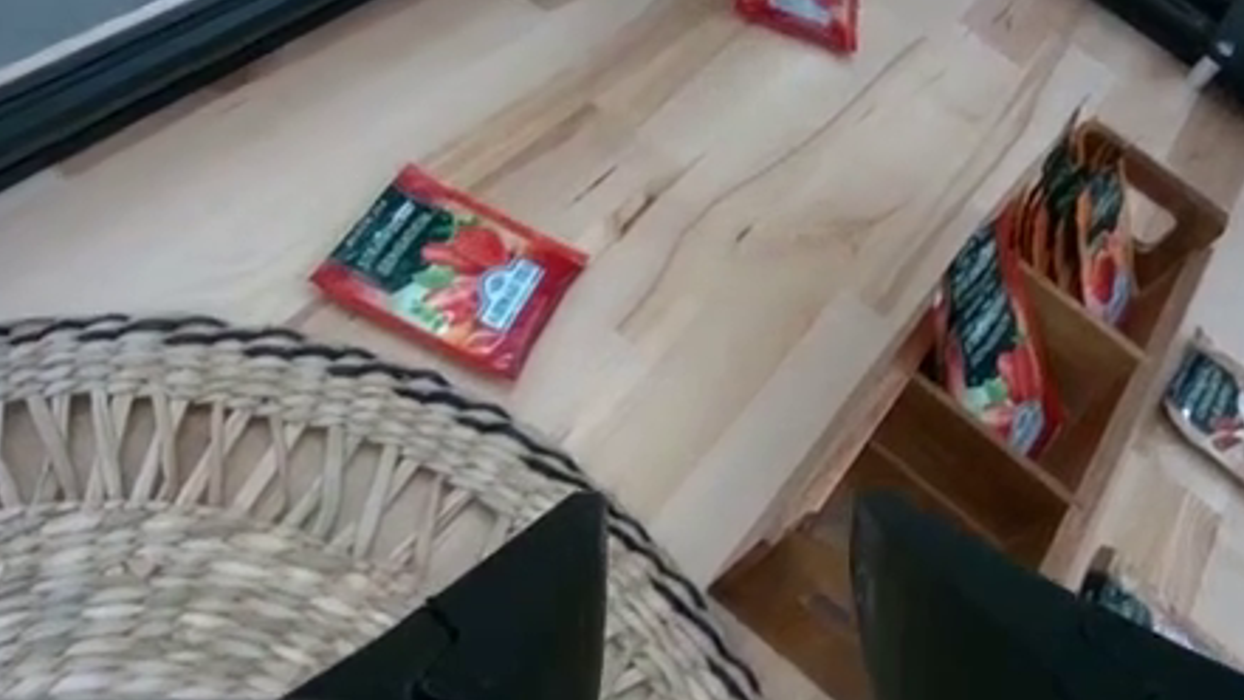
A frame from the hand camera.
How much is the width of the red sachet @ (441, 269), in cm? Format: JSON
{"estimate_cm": 7.4}
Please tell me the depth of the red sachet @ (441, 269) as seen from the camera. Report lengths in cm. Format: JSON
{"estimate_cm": 31.5}
